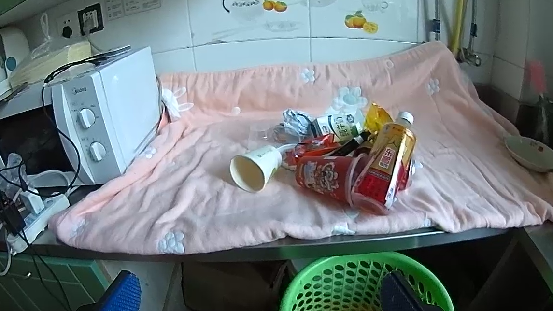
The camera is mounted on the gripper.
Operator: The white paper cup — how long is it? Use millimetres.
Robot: 95 mm.
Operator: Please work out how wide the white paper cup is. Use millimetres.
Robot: 67 mm.
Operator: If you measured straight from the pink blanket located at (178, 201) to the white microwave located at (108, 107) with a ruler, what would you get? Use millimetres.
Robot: 234 mm.
